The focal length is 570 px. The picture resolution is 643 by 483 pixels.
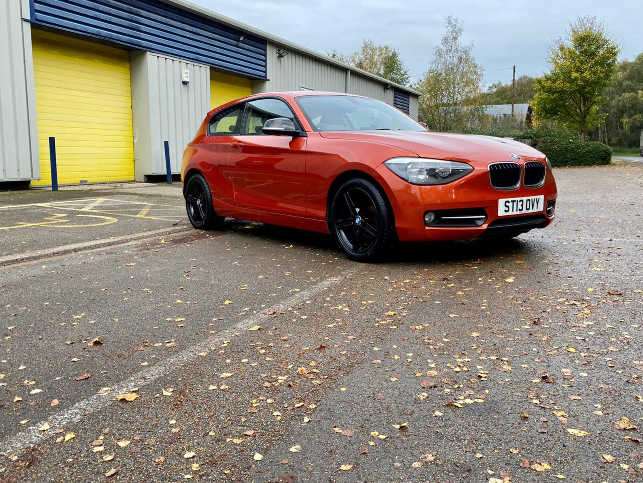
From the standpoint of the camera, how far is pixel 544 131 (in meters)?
26.4

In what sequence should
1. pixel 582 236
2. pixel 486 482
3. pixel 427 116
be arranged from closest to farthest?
pixel 486 482
pixel 582 236
pixel 427 116

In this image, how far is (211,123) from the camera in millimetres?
6859

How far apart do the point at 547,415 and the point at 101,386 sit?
6.30ft

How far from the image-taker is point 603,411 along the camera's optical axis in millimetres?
2274

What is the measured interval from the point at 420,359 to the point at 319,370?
52 cm

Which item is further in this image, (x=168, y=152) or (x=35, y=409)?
(x=168, y=152)

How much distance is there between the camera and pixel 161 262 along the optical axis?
5.14 meters

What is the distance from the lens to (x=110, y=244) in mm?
6053

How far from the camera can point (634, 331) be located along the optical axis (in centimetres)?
317

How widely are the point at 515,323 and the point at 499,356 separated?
55 centimetres

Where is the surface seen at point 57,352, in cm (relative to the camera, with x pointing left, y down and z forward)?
(139, 58, 300)

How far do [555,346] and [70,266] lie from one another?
4.00 m

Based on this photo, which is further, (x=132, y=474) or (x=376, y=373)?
(x=376, y=373)

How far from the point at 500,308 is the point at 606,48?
3532 cm

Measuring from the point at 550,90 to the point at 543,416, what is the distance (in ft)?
125

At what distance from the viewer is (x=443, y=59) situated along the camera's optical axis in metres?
30.4

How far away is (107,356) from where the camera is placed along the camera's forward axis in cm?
295

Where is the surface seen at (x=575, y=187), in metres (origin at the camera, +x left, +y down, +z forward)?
(-5.78, -1.22, 12.96)

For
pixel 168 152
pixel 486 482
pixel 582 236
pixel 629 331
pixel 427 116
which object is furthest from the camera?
pixel 427 116

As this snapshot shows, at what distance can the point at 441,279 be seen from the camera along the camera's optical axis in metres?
4.38

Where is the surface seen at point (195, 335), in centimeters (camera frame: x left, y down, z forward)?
(72, 54, 325)
